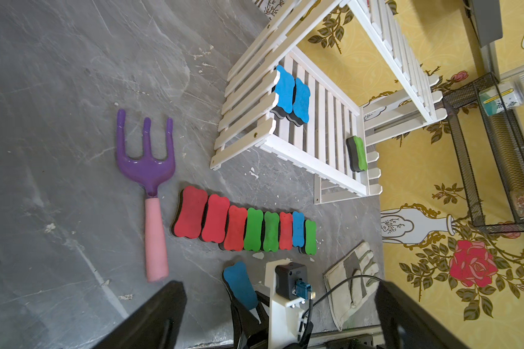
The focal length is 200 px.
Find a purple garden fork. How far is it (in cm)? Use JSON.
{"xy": [151, 172], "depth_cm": 29.3}
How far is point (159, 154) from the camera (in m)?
0.31
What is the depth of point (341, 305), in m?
0.51
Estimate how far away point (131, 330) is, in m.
0.07
